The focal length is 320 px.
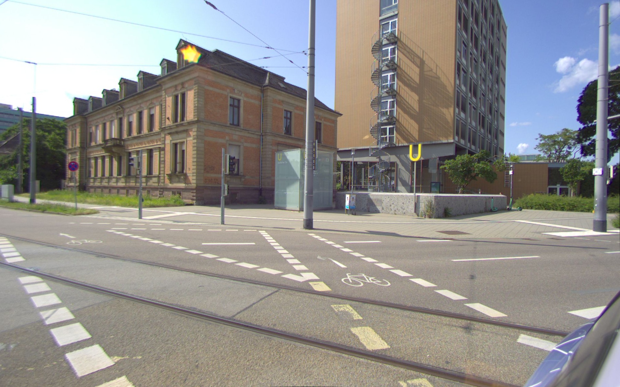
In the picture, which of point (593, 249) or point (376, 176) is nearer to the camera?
point (593, 249)

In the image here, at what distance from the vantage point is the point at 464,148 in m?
45.3

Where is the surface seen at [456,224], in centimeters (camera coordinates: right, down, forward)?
(766, 168, 1627)

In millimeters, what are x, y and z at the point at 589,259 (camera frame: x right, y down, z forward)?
(7313, 1721, 8257)

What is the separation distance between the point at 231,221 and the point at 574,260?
41.5ft

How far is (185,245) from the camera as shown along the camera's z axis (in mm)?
8404

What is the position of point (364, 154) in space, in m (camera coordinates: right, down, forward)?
(8.73, -5.01, 47.75)

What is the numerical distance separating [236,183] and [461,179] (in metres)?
26.4

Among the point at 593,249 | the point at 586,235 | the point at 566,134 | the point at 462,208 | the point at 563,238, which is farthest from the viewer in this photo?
the point at 566,134

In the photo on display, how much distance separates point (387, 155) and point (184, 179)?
28.9 m

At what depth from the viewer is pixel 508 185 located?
39.7 meters

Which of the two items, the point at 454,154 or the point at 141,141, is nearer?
the point at 141,141

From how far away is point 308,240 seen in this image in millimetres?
10272

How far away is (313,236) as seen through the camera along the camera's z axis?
1143cm

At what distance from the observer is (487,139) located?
55707 mm

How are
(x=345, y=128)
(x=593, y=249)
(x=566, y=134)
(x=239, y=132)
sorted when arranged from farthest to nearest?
(x=566, y=134)
(x=345, y=128)
(x=239, y=132)
(x=593, y=249)

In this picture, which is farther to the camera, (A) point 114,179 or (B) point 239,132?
(A) point 114,179

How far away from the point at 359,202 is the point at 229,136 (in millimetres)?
12680

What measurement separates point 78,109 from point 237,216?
140ft

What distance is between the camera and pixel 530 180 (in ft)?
126

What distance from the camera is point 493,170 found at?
3606 cm

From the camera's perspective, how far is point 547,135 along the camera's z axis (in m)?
75.8

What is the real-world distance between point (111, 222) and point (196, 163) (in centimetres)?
1193
